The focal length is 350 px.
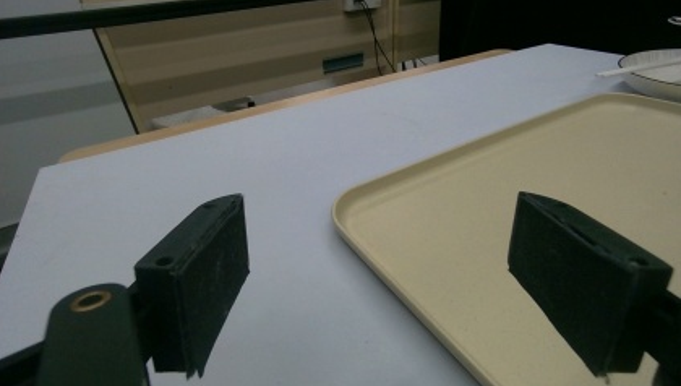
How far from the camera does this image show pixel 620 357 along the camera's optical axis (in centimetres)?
6.8

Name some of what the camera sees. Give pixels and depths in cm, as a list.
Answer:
- beige tray (483, 200): 25.5 cm
- plate (654, 67): 44.0 cm

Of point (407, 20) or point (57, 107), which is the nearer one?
point (57, 107)

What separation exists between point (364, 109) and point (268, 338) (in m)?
0.31

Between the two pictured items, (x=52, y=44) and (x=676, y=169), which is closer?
(x=676, y=169)

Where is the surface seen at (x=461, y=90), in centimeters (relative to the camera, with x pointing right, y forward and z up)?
(15.9, 46.3, 13.6)

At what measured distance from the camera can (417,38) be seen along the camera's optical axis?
1.62 m

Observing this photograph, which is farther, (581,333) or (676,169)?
(676,169)

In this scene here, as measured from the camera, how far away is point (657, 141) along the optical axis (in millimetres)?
310

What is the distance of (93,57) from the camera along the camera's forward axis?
1.09m

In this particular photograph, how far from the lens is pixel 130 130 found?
123.4cm

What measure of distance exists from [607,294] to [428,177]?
0.22 m

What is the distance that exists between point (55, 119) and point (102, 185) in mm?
1076

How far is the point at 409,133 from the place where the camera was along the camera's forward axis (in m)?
0.36

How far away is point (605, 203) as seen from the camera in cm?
24.2

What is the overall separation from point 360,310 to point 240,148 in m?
0.23

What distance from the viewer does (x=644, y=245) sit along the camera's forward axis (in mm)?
207

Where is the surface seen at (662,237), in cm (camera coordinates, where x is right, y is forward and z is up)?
(19.5, 21.1, -2.7)
